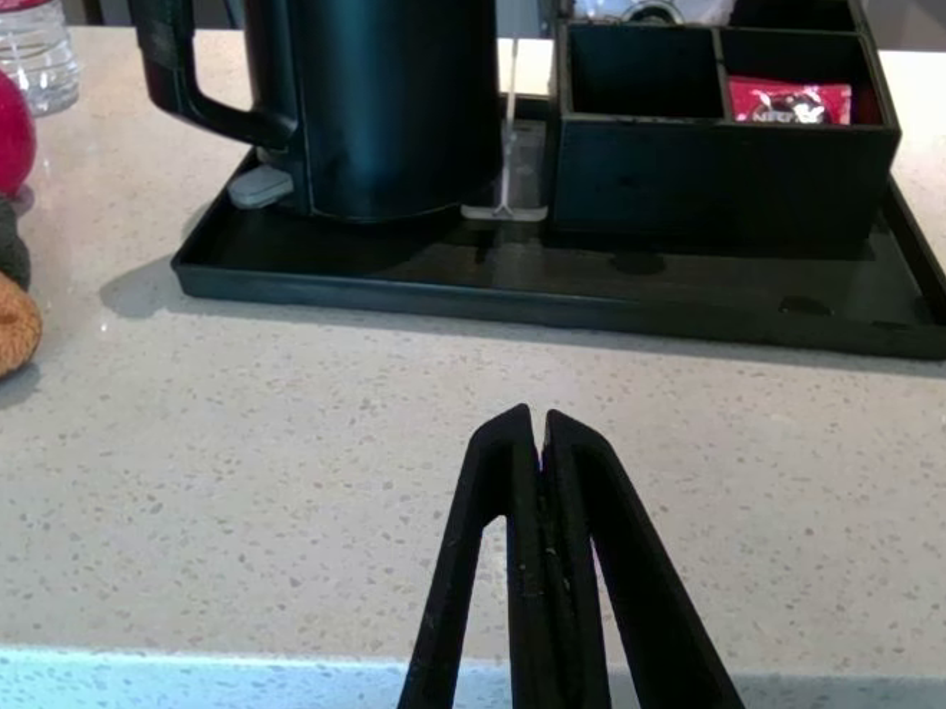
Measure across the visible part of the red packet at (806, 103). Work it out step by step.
Physical span ≈ 6.2 cm
Edge pixels: (731, 98), (850, 106)
Span in pixels = √((850 - 731)² + (106 - 98)²) = 119 px
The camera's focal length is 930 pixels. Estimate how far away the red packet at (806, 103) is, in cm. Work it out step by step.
Depth = focal length · physical span / span in pixels = 930 · 6.2 / 119 = 48.5 cm
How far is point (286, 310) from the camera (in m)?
0.436
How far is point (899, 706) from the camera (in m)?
0.296
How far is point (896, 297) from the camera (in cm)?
44.7
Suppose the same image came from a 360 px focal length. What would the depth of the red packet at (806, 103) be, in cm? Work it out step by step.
Depth = focal length · physical span / span in pixels = 360 · 6.2 / 119 = 18.8 cm
